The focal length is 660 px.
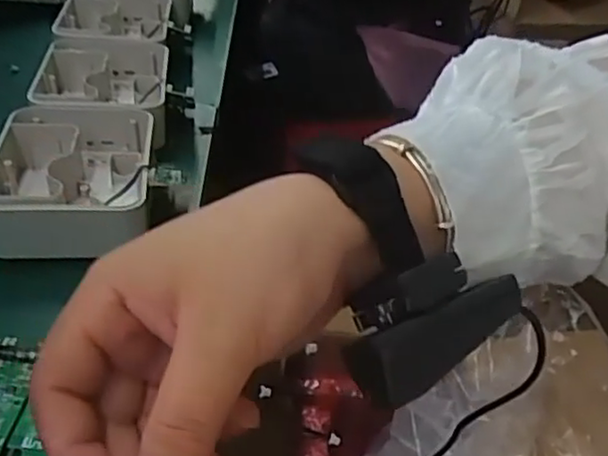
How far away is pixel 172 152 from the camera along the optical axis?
1.790ft

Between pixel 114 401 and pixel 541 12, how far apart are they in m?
2.208

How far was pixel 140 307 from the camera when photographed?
0.224 m

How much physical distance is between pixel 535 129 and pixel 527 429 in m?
0.553

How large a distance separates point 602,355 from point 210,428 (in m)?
0.594

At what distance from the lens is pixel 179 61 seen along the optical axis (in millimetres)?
647

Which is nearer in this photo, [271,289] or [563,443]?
[271,289]

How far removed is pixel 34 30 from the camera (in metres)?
0.673

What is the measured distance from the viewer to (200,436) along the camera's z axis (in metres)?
0.204

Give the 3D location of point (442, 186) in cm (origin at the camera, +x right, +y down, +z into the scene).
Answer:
(5.6, -1.7, 26.3)

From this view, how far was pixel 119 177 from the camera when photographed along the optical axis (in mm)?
477

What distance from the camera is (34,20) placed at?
687 millimetres

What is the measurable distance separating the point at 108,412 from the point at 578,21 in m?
2.335

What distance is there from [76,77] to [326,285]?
1.379 feet

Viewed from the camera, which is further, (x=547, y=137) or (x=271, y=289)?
(x=547, y=137)

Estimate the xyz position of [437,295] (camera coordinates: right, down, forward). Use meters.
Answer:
(0.050, 0.025, 0.242)

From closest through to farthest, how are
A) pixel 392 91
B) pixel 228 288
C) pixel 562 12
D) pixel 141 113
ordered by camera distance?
pixel 228 288 < pixel 141 113 < pixel 392 91 < pixel 562 12

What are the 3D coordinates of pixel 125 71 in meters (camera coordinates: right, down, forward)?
(-0.161, -0.142, 0.603)

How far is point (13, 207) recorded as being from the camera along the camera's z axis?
0.389m

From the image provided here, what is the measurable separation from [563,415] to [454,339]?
57.1cm

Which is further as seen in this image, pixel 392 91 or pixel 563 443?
pixel 392 91

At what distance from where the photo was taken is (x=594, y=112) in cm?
28.0

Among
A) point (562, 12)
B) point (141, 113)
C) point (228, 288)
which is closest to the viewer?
point (228, 288)
